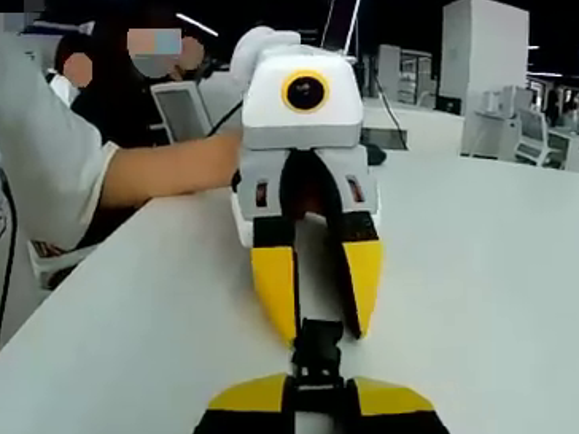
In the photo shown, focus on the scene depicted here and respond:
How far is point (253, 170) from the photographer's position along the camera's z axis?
20.8cm

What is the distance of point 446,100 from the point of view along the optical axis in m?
4.561

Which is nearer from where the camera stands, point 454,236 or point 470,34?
point 454,236

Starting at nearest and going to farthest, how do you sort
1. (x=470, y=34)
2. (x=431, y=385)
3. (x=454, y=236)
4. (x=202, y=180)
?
(x=431, y=385) → (x=454, y=236) → (x=202, y=180) → (x=470, y=34)

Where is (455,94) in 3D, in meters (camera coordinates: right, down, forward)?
(2.423, -1.873, 4.337)

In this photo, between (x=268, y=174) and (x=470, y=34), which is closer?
(x=268, y=174)

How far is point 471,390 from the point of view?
0.119m

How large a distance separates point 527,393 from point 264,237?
156 mm

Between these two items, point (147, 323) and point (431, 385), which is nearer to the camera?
point (431, 385)

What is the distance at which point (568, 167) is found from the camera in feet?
7.095

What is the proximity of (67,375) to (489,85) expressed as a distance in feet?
17.006

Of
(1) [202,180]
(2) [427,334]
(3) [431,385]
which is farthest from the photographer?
(1) [202,180]

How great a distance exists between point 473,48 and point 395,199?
15.827 feet

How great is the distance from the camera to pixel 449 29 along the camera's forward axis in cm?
430.6

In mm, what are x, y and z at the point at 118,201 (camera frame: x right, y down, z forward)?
(-201, -21, 358)

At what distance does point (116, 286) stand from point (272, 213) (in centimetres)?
11.3

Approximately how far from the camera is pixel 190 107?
1262 millimetres

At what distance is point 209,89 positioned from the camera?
1216 millimetres

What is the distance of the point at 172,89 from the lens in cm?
126.9

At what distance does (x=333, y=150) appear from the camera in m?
0.213

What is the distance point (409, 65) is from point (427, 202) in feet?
19.346

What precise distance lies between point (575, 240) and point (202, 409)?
1.238 feet

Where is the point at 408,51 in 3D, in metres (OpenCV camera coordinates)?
(1.961, -2.892, 5.036)
